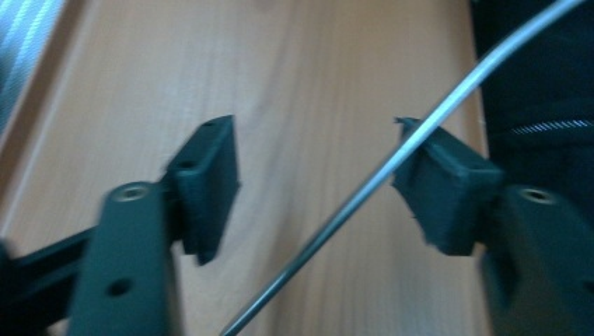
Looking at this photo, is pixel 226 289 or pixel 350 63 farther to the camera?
pixel 350 63

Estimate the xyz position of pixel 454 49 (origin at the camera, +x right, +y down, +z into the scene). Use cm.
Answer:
(10.7, -8.0, 20.5)

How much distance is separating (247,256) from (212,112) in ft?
0.287

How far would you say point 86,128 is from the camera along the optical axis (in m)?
0.176

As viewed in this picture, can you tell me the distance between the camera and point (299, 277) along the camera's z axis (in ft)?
0.515

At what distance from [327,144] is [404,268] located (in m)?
0.080

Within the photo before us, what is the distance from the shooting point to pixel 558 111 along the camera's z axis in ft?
0.546

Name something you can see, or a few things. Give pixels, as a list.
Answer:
- handle (363, 192)

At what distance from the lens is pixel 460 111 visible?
7.53 inches

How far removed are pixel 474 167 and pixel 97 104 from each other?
0.652 feet

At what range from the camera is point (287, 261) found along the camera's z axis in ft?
0.522

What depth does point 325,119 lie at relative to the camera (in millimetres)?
186

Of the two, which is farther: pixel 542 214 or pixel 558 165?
pixel 558 165

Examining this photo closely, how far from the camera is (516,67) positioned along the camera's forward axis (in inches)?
7.38

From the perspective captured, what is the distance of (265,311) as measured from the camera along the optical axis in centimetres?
15.2

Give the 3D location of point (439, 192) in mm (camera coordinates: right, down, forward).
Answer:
(40, 7, 86)

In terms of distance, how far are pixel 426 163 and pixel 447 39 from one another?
15.9 centimetres

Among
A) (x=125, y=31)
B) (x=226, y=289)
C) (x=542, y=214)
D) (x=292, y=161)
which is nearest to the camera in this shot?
(x=542, y=214)
